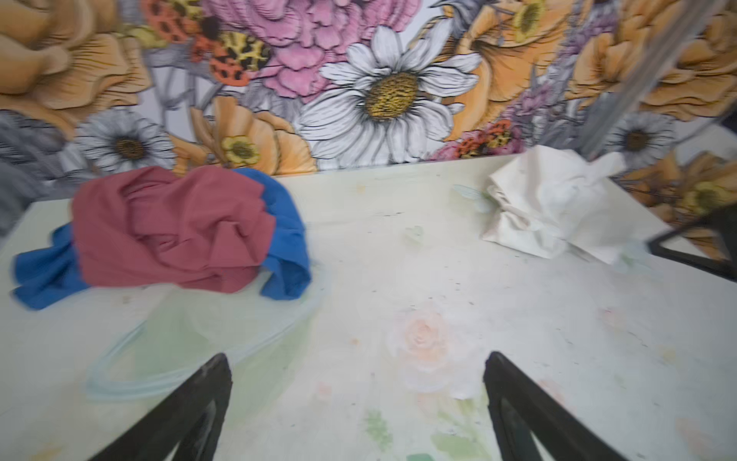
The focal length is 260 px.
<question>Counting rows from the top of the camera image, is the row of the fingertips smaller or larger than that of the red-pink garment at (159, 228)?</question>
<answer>larger</answer>
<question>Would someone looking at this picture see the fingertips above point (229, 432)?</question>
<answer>yes</answer>
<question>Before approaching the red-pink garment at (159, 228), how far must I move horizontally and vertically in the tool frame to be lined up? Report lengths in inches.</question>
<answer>left by 8.8 and down by 1.9</answer>
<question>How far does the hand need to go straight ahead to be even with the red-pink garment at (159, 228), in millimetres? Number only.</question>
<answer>200</answer>
